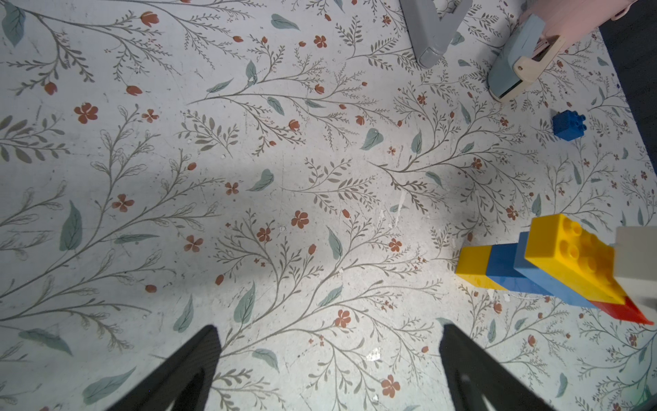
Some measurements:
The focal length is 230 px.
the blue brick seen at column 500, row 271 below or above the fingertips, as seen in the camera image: above
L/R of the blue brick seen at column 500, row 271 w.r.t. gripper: right
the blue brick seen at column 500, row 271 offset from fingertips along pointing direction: 0.102m
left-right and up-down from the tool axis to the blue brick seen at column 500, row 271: right: 0.160m; down: 0.060m
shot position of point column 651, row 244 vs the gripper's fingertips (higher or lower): higher
